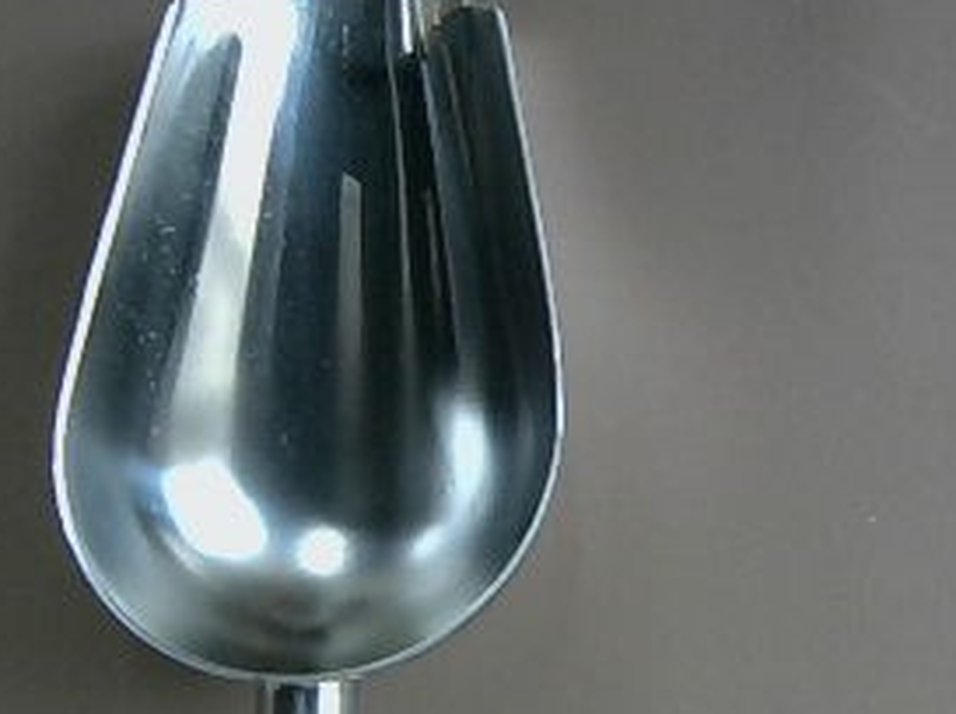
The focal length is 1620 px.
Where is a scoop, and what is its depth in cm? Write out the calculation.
Pixel: (306, 425)
Edges: (67, 531), (459, 624)
Size in pixels = √((459 − 67)² + (624 − 531)²) = 403 px
True size ≈ 7.4 cm
Distance = focal length × true size / size in pixels = 1620 × 7.4 / 403 = 29.7 cm
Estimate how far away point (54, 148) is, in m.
0.34
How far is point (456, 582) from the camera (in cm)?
30.5
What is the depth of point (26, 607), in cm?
34.5
